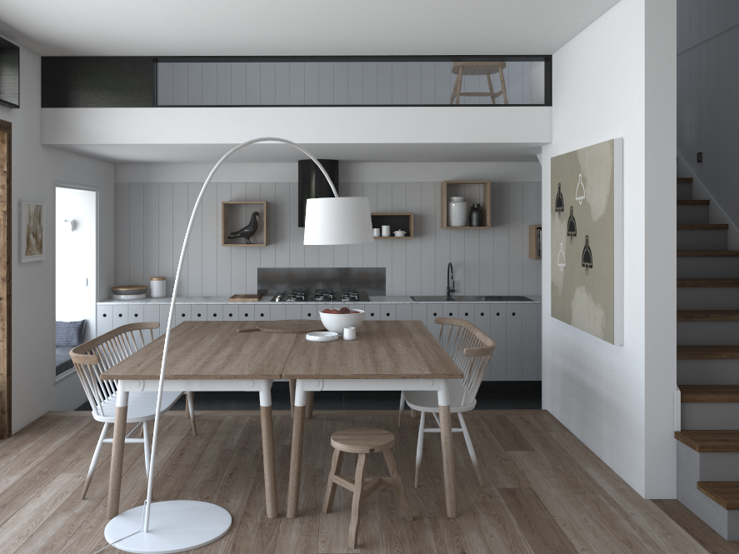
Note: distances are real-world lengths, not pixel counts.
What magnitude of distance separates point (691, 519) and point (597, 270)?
59.0 inches

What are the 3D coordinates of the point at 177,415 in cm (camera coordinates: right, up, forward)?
(-152, -109, 588)

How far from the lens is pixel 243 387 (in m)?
3.88

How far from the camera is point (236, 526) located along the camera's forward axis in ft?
12.4

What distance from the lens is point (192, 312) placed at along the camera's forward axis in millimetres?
7135

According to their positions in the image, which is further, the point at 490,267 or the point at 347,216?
the point at 490,267

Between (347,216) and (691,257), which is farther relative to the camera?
(691,257)

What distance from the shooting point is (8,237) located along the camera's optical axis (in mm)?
5141

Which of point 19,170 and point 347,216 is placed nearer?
point 347,216

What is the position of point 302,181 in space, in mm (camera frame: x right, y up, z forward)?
(-669, 958, 7298)

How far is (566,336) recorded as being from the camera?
18.2ft

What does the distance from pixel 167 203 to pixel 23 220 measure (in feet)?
7.65

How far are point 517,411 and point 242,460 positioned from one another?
236 cm

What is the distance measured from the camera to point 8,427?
17.2 ft

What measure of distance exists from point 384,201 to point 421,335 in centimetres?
285

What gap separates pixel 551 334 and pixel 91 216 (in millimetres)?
4415

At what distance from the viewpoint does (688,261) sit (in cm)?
527

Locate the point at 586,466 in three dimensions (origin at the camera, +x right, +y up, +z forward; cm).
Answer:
(136, -117, 475)

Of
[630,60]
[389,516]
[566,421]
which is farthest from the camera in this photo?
[566,421]

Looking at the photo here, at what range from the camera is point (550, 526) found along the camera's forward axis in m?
3.84

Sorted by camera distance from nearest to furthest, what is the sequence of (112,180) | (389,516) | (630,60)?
(389,516) → (630,60) → (112,180)

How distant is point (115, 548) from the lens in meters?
3.52

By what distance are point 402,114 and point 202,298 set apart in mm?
3010
